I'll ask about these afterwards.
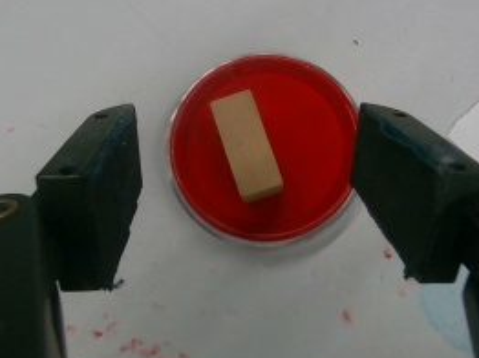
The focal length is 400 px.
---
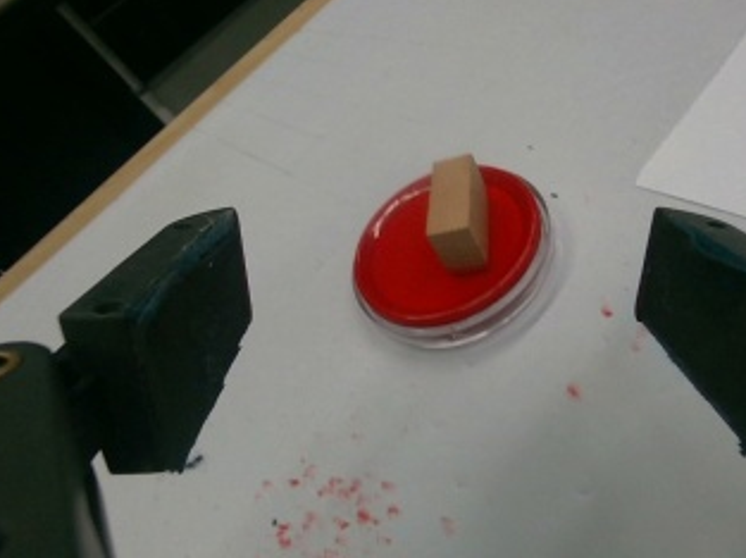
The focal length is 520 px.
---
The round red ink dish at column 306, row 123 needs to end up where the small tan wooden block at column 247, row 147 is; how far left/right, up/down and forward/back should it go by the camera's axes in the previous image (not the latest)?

left 1.0 inches, down 0.4 inches, back 1.0 inches

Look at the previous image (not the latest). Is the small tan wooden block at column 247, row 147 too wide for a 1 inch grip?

no

